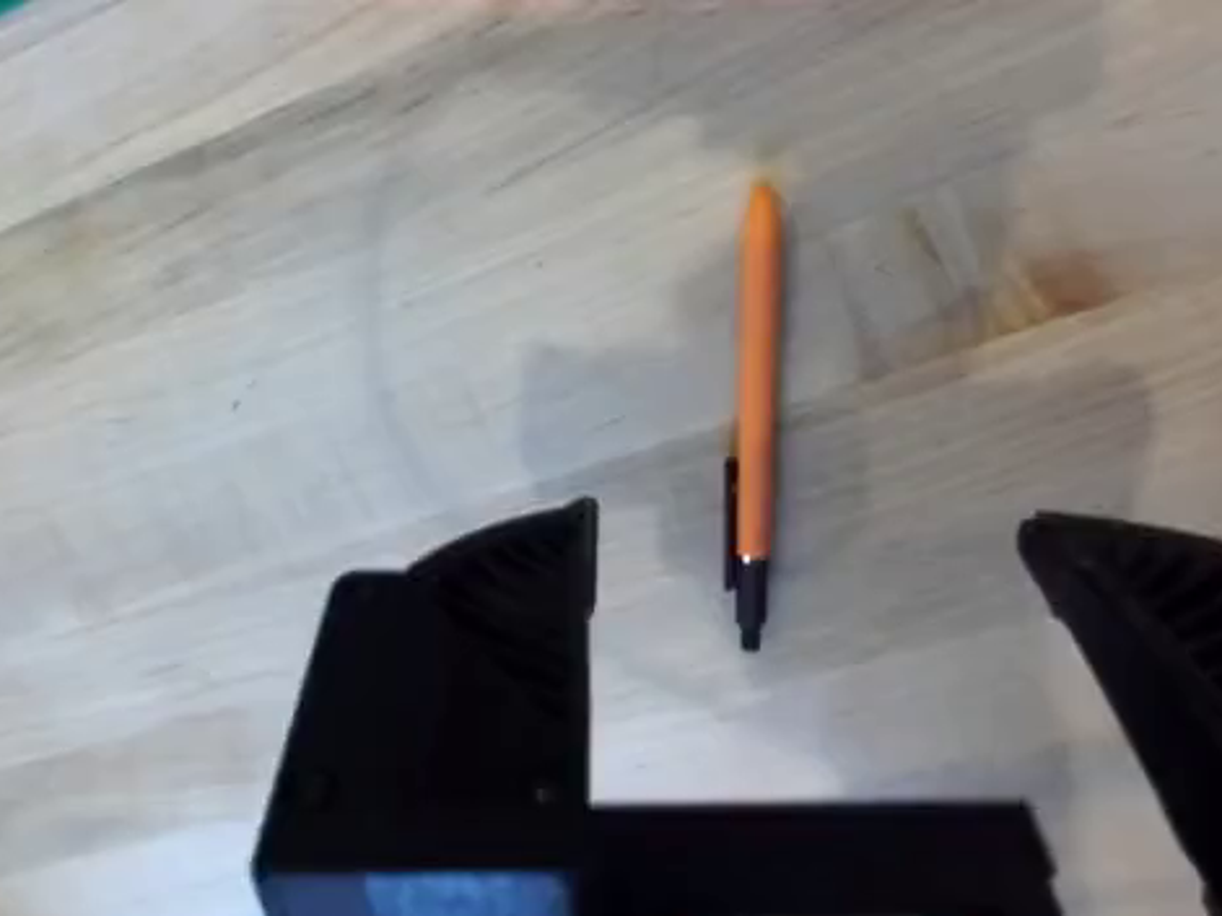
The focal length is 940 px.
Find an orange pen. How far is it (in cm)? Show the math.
Location: (751, 465)
Edge pixels: (744, 647), (764, 183)
Span in pixels = √((764 - 744)² + (647 - 183)²) = 464 px
True span ≈ 14.6 cm
Distance = focal length · true span / span in pixels = 940 · 14.6 / 464 = 29.6 cm
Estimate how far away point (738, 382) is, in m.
0.293
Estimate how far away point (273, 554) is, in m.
0.335
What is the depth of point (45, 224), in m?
0.320
